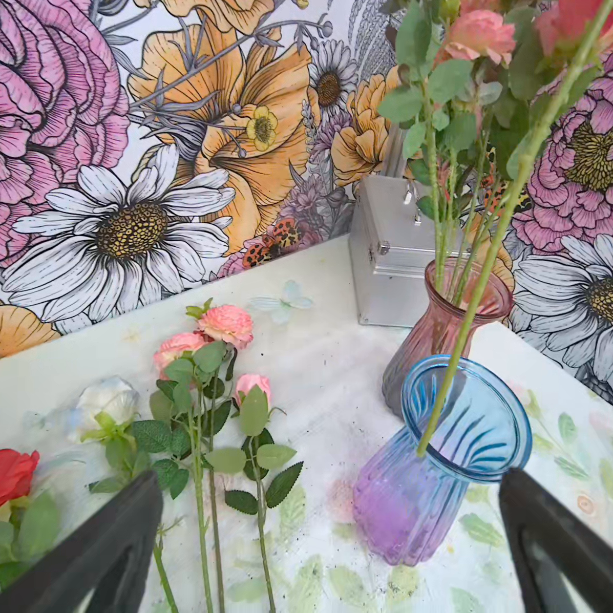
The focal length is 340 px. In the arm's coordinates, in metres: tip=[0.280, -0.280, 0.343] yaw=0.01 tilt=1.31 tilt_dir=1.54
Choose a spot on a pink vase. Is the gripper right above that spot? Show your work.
Pink vase: pixel (450, 317)
Spot straight below the gripper: below the picture
Offset right in the picture: about 0.149 m
Offset up in the picture: about 0.228 m
Picture right, in the arm's axes = (cos(yaw), sin(yaw)) = (cos(0.01), sin(0.01)) = (1.000, 0.010)
Picture up, in the arm's axes = (-sin(yaw), cos(yaw)) = (-0.010, 1.000)
Move = offset right * picture right + offset up * picture up = 0.149 * (1.000, 0.010) + 0.228 * (-0.010, 1.000) = (0.147, 0.229) m
Goal = tip + move = (0.280, -0.280) + (0.147, 0.229) = (0.427, -0.051) m
Distance to move = sqrt(0.147^2 + 0.229^2) = 0.272 m
Lined up (within 0.02 m)? 0.272 >= 0.02, so no
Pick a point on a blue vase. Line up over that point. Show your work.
Blue vase: pixel (440, 461)
Spot straight below the gripper: below the picture
Offset right in the picture: about 0.089 m
Offset up in the picture: about 0.067 m
Picture right, in the arm's axes = (cos(yaw), sin(yaw)) = (cos(0.01), sin(0.01)) = (1.000, 0.010)
Picture up, in the arm's axes = (-sin(yaw), cos(yaw)) = (-0.010, 1.000)
Move = offset right * picture right + offset up * picture up = 0.089 * (1.000, 0.010) + 0.067 * (-0.010, 1.000) = (0.088, 0.068) m
Goal = tip + move = (0.280, -0.280) + (0.088, 0.068) = (0.368, -0.212) m
Distance to move = sqrt(0.088^2 + 0.068^2) = 0.111 m
Lined up before the move (within 0.02 m)? 0.111 >= 0.02, so no
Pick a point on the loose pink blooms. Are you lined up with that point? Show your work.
Loose pink blooms: pixel (227, 326)
Spot straight below the gripper: below the picture
Offset right in the picture: about -0.112 m
Offset up in the picture: about 0.294 m
Picture right, in the arm's axes = (cos(yaw), sin(yaw)) = (cos(0.01), sin(0.01)) = (1.000, 0.010)
Picture up, in the arm's axes = (-sin(yaw), cos(yaw)) = (-0.010, 1.000)
Move = offset right * picture right + offset up * picture up = -0.112 * (1.000, 0.010) + 0.294 * (-0.010, 1.000) = (-0.115, 0.293) m
Goal = tip + move = (0.280, -0.280) + (-0.115, 0.293) = (0.165, 0.013) m
Distance to move = sqrt((-0.115)^2 + 0.293^2) = 0.315 m
Lined up (within 0.02 m)? 0.315 >= 0.02, so no
